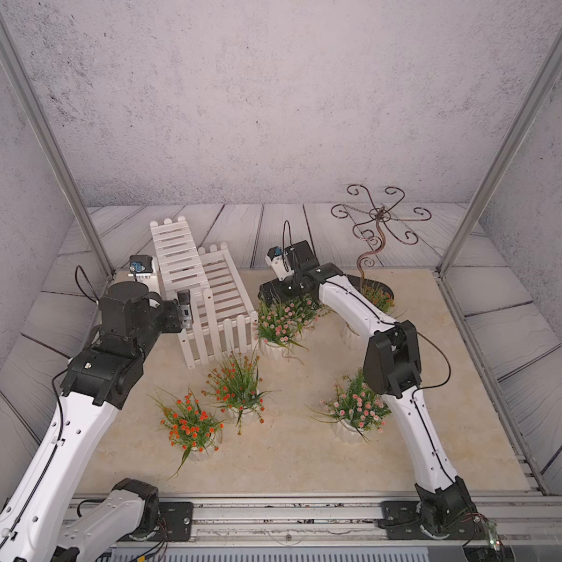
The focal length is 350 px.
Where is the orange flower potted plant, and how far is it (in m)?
(189, 429), 0.722 m
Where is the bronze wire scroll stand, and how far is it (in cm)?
(378, 216), 92.5 cm
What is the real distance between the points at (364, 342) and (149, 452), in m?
0.568
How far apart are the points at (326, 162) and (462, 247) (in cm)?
55.3
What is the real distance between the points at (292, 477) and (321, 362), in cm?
31.4
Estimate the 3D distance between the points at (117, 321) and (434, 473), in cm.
61.7
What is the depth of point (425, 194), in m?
1.051
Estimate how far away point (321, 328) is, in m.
1.079
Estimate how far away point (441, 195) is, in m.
1.054
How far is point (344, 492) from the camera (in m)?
0.800
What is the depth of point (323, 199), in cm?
106.9
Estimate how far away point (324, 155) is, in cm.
96.3
